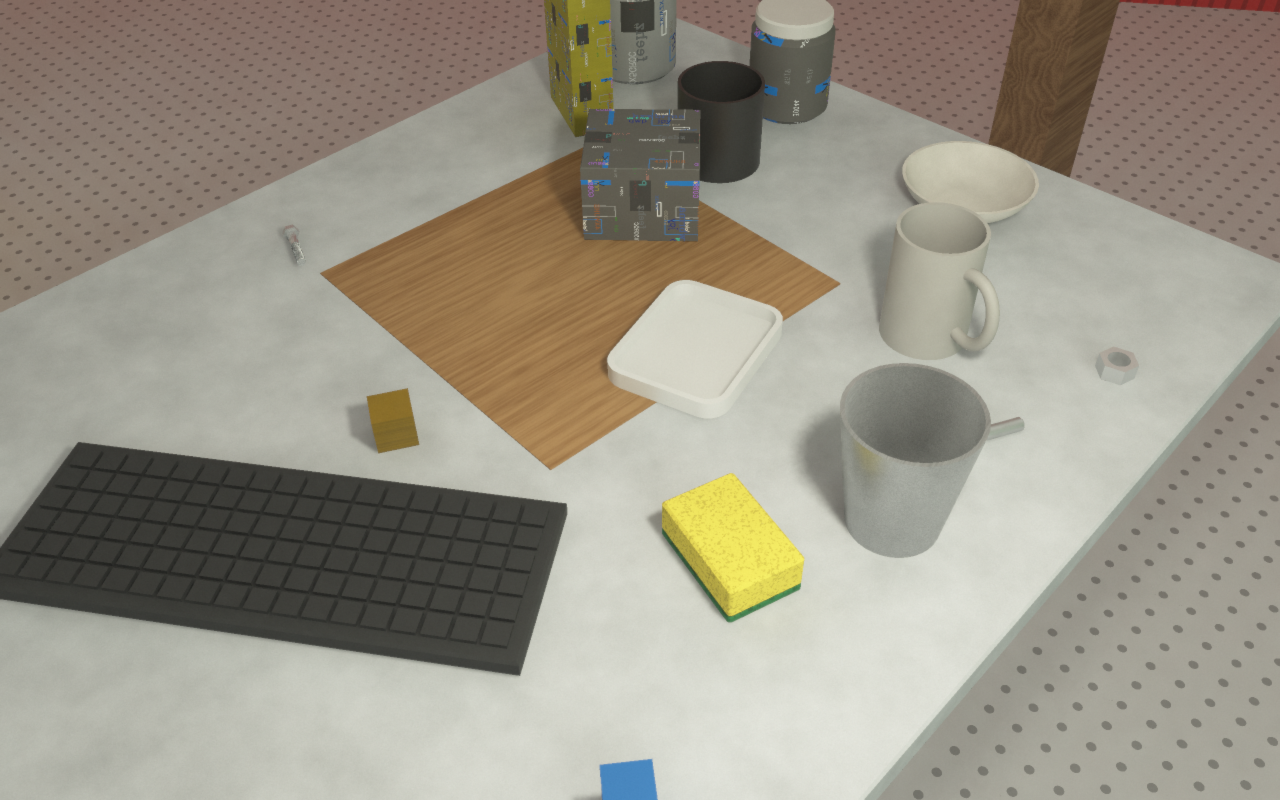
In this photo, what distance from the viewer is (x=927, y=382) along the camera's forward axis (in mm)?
743

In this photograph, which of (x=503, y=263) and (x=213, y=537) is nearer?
(x=213, y=537)

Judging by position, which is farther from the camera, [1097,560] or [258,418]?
[1097,560]

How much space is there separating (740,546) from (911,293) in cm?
26.0

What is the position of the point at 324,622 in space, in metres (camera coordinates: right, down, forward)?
(-0.193, 0.136, 0.707)

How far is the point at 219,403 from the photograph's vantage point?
871 mm

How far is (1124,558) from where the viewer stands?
1.73 meters

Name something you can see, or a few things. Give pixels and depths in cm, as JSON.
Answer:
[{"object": "box", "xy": [641, 175], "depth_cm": 96.5}, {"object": "cup", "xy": [912, 431], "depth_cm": 76.7}]

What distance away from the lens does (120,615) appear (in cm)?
72.6

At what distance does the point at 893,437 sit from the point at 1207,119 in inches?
89.67

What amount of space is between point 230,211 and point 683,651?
62.4 centimetres

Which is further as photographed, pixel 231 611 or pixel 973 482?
pixel 973 482

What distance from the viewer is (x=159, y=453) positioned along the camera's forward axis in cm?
81.4

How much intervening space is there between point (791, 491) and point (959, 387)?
0.14 meters

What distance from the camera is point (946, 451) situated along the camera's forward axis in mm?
756

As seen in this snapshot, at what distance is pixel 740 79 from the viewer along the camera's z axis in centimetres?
108.3

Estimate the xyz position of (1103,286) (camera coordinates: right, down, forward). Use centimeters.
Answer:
(38.5, -9.4, 95.9)

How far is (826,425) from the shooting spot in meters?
0.84
